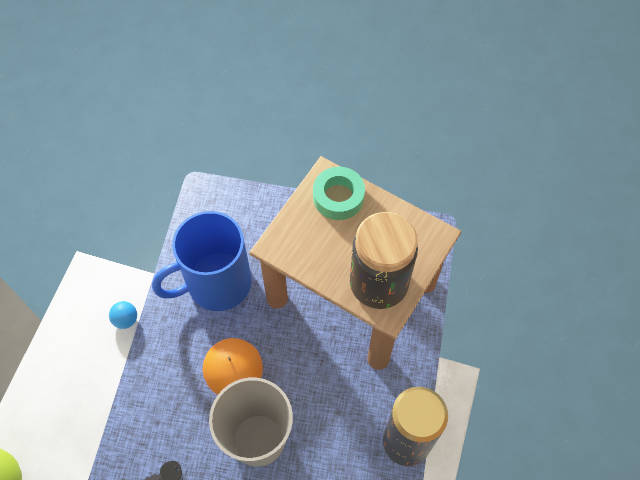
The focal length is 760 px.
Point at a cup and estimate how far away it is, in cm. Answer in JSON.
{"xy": [251, 421], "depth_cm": 84.4}
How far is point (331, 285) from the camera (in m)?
0.77
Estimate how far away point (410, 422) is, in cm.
71.3
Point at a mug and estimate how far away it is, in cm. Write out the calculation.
Position in the image: (209, 252)
Edges: (173, 250), (249, 270)
Span in the image = √((249 − 173)² + (270 − 250)²) = 79 px
Physical span ≈ 9.0 cm
Distance from the camera = focal length × physical span / span in the image = 760 × 9.0 / 79 = 86.6 cm
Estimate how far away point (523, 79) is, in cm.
194.9
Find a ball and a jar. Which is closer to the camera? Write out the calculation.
Ball: at (122, 315), depth ≈ 87.1 cm
Jar: at (383, 260), depth ≈ 67.3 cm
Comparison: 67.3 < 87.1
Closer to the camera: jar
